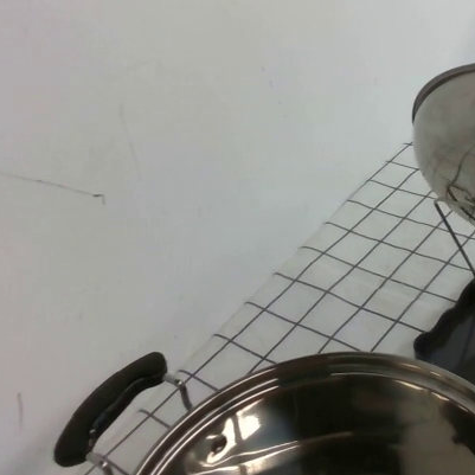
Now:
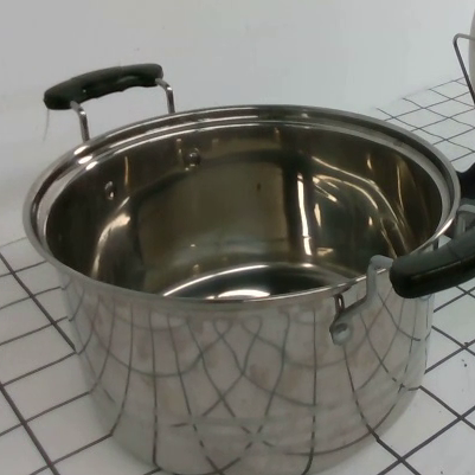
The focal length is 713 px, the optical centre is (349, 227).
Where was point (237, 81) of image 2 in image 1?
[199, 265]
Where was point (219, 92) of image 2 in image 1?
[184, 284]
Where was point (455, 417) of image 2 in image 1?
out of view
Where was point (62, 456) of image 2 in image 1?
out of view
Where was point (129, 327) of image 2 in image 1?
out of view
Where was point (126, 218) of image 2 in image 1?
out of view
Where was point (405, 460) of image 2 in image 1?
out of view
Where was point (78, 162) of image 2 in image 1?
out of view
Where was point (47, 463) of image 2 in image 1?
out of view
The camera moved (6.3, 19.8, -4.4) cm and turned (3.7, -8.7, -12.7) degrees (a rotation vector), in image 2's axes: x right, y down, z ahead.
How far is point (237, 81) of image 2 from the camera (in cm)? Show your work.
In image 1: (199, 265)
Lens distortion: small
Corrected for the turn = (199, 265) rotated by (-3.7, 8.7, 12.7) degrees = (299, 288)
Parallax in y = 288 - 81 = 207 px
Pixels from centre = 288 - 227 = 61 px
Depth = (focal length * move down - pixels from centre * move ahead) / parallax = (713 * 19.8 - 61 * (-4.4)) / 207 = (14117.4 - (-268.4)) / 207 = 14385.8 / 207 = 69.5 cm
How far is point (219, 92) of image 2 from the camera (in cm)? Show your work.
In image 1: (184, 284)
Lens distortion: small
Corrected for the turn = (184, 284) rotated by (-3.7, 8.7, 12.7) degrees = (280, 303)
Parallax in y = 303 - 92 = 211 px
Pixels from centre = 303 - 227 = 76 px
Depth = (focal length * move down - pixels from centre * move ahead) / parallax = (713 * 19.8 - 76 * (-4.4)) / 211 = (14117.4 - (-334.4)) / 211 = 14451.8 / 211 = 68.5 cm
